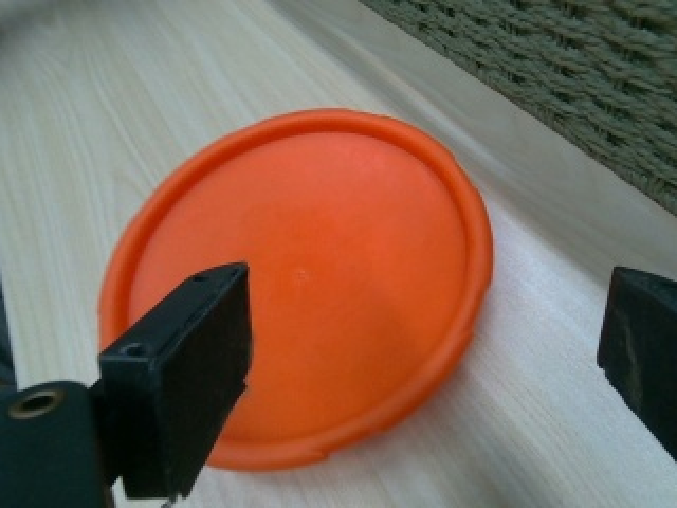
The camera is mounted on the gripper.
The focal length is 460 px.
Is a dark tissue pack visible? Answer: no
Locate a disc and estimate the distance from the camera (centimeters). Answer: (x=303, y=278), 18.7 cm
